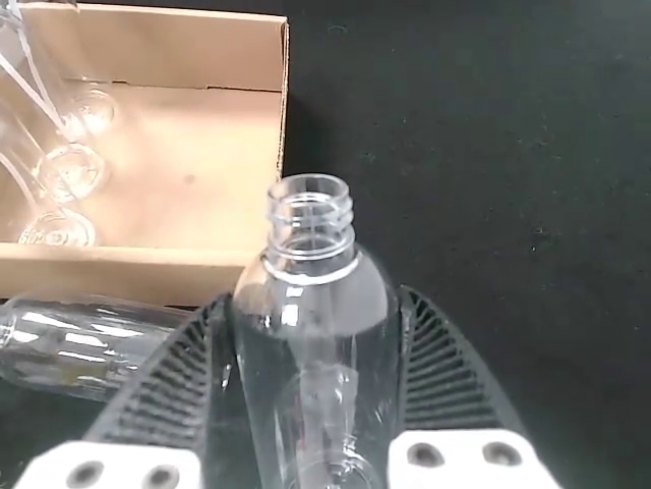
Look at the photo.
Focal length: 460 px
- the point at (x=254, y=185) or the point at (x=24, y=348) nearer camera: point at (x=24, y=348)
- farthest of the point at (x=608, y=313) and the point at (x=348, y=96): point at (x=348, y=96)
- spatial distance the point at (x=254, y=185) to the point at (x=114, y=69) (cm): 11.7
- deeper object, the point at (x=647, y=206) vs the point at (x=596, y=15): point at (x=596, y=15)
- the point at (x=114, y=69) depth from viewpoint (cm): 28.0
